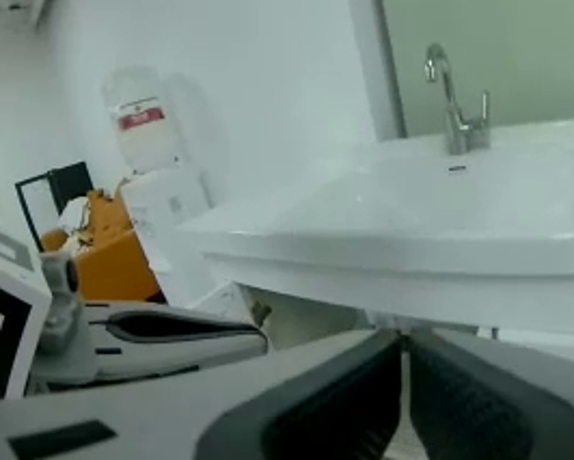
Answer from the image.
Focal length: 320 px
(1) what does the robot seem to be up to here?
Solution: it's hard to tell, but the gripper is facing the washbasin and doesn't seem to be holding anything.
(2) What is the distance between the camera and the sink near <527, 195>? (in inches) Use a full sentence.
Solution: The z-distance from the camera to the sink near <527, 195> is 21.3 inches.
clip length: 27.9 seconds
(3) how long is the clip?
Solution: 27.9 seconds
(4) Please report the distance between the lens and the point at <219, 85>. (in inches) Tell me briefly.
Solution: The point at <219, 85> sits 49.7 inches from the camera.
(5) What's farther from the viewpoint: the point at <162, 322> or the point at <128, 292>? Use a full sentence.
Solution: Of the point at <162, 322> and the point at <128, 292>, the more remote from the camera is the point at <128, 292>.
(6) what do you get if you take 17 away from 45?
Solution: 28
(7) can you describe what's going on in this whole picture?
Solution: it's a tilted view of a room with white walls, with a white washbasin and a silver tap on the right. a water dispenser with a big bottle on top stands further back, near something orange with stuff piled on it. dark gripper fingers poke in from the bottom, and more pale grey equipment sits at the lower left.
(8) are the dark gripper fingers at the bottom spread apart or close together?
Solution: they're close together, with just a narrow gap at most between the tips.
